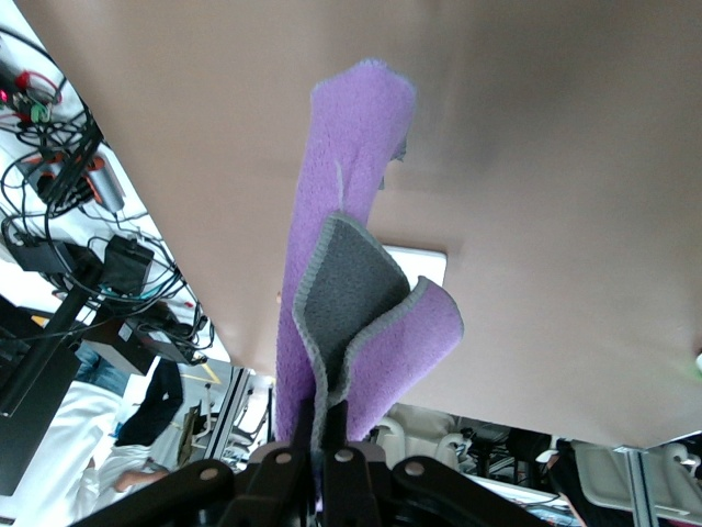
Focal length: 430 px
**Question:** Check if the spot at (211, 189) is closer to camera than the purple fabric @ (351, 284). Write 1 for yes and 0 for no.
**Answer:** 0

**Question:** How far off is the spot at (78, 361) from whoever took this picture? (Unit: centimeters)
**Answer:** around 109.2 cm

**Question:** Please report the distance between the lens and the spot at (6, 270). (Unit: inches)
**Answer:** around 42.6 in

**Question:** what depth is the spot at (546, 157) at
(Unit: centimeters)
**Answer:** around 45.4 cm

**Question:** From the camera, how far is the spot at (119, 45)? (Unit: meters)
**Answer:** around 0.451 m

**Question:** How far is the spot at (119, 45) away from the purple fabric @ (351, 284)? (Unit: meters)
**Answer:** around 0.437 m

